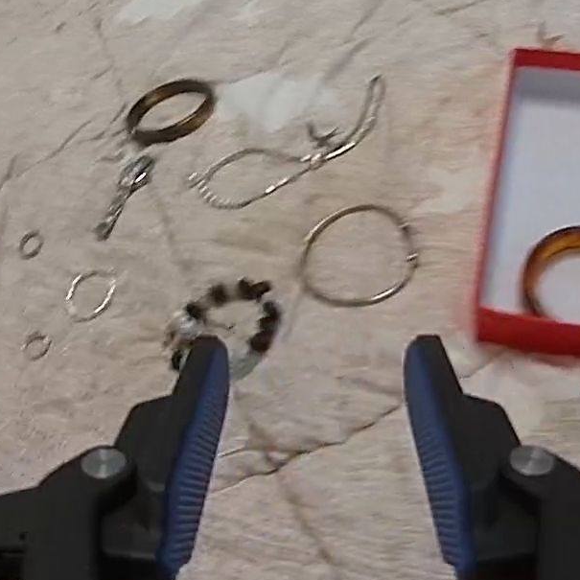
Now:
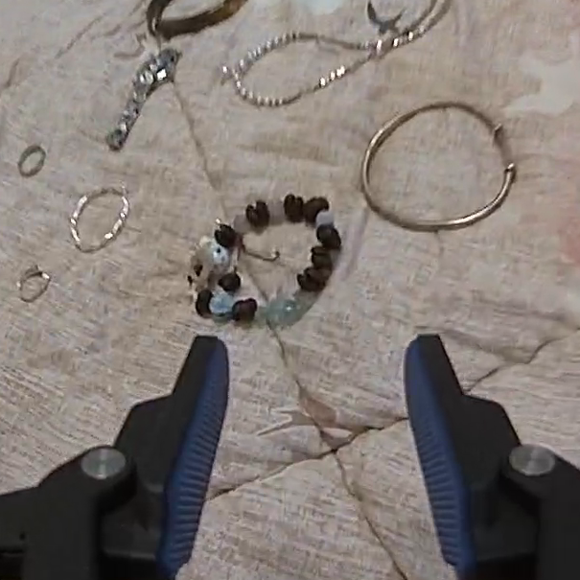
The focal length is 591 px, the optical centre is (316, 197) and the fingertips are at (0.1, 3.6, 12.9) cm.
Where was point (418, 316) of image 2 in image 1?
[337, 369]
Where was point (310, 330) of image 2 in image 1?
[257, 380]
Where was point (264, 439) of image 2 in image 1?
[222, 461]
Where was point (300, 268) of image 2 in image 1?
[250, 334]
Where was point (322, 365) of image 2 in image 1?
[266, 406]
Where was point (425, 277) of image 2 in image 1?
[343, 340]
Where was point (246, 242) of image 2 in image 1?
[209, 315]
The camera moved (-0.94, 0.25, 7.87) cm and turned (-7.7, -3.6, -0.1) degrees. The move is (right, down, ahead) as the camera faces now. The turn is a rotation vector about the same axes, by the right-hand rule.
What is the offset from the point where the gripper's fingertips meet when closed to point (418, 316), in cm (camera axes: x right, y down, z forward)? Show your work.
Match in image 1: (337, 369)
Lens distortion: small
Corrected for the turn = (337, 369) rotated by (7.7, 3.6, 0.1) degrees = (373, 286)
Disparity in x = 373 − 418 = -45 px
Pixels from centre = 373 − 316 = 57 px
Depth = (focal length × move right − pixels from centre × move ahead) / disparity = (591 × (-0.94) − 57 × 7.87) / (-45) = (-555.54 − 448.59) / (-45) = -1004.13 / (-45) = 22.3 cm
Right of the camera = (x − centre x) × depth / focal length = (418 − 316) × 22.3 / 591 = 3.8 cm
Down from the camera = (y − centre y) × depth / focal length = (316 − 197) × 22.3 / 591 = 4.5 cm
Offset = (right, down, depth) − fingertips = (3.8, 4.5, 22.3) − (0.1, 3.6, 12.9) = (3.7, 0.9, 9.4) cm
Would closing now pinch that exact spot? no
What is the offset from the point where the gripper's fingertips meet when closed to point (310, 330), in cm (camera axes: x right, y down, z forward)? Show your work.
Match in image 1: (257, 380)
Lens distortion: too large to triangulate
Depth ≈ 22.6 cm
Right of the camera = (x − centre x) × depth / focal length = (310 − 316) × 22.6 / 591 = -0.2 cm
Down from the camera = (y − centre y) × depth / focal length = (330 − 197) × 22.6 / 591 = 5.1 cm
Offset = (right, down, depth) − fingertips = (-0.2, 5.1, 22.6) − (0.1, 3.6, 12.9) = (-0.3, 1.5, 9.7) cm
Would closing now pinch that exact spot? no
